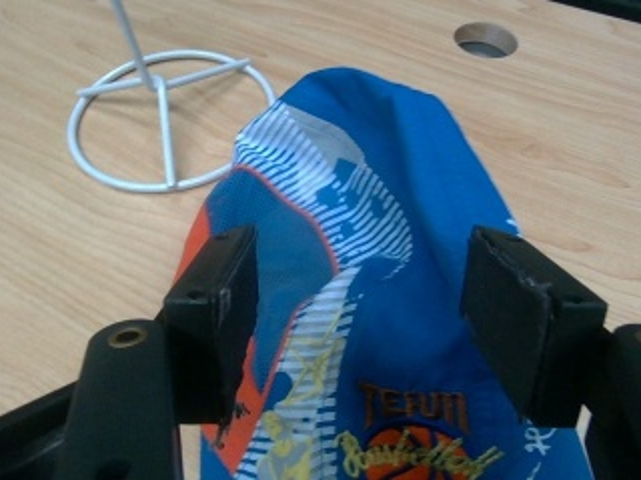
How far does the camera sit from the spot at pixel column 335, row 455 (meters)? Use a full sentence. The spot at pixel column 335, row 455 has a depth from the camera of 0.133 m.
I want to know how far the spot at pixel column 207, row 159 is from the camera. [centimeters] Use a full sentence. The spot at pixel column 207, row 159 is at a depth of 27.5 cm.
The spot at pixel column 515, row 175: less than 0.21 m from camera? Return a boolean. false
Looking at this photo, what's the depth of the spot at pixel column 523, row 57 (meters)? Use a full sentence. The z-distance from the camera to the spot at pixel column 523, row 57 is 0.339 m.
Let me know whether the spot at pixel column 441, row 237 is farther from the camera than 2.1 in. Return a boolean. true
